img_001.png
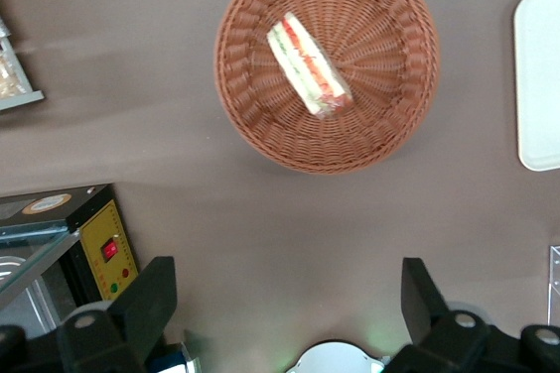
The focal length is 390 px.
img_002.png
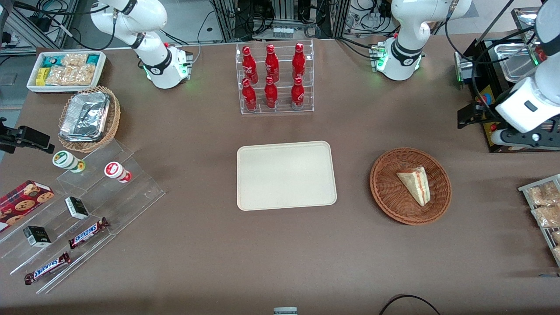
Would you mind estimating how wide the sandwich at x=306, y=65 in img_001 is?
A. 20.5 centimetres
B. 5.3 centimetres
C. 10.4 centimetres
B.
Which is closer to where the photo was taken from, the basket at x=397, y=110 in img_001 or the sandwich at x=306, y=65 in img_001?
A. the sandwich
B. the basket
A.
